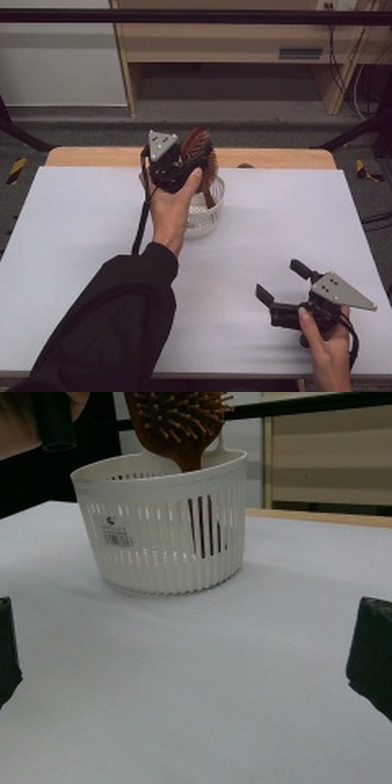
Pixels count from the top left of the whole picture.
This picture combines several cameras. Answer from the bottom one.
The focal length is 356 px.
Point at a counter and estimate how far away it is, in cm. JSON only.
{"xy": [172, 678], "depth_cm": 21.7}
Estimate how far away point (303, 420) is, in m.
1.270
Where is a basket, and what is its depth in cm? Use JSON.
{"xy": [164, 528], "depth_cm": 27.6}
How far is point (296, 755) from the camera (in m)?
0.161
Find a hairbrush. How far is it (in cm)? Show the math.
Pixel: (180, 420)
Opposite edges: (136, 431), (219, 431)
Size in pixels = 219 - 136 = 83 px
Actual size ≈ 6.8 cm
Depth = focal length × actual size / size in pixels = 356 × 6.8 / 83 = 29.2 cm
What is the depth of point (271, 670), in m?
0.212
